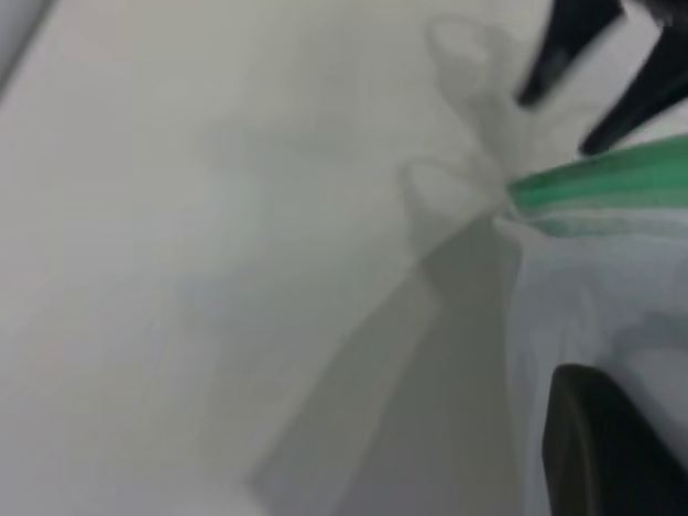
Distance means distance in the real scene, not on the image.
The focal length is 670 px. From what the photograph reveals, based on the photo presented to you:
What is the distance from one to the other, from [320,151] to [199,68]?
0.266ft

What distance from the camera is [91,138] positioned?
33.5cm

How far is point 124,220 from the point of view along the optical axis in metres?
0.316

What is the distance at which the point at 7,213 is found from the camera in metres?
0.304

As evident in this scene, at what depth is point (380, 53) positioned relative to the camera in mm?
403

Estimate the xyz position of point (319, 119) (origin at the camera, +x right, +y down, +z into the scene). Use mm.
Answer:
(-13, -77, 373)

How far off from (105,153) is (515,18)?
0.902ft

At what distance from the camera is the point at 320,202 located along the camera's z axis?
34.6 cm

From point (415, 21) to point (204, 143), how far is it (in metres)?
0.162

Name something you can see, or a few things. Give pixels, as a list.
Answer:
- green strip [610, 184]

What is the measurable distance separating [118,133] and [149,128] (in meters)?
0.015

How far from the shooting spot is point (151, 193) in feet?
1.080

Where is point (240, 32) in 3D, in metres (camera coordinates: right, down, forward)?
(-0.059, -0.129, 0.390)

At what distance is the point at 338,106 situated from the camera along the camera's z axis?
379 mm

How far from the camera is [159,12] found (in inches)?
15.12
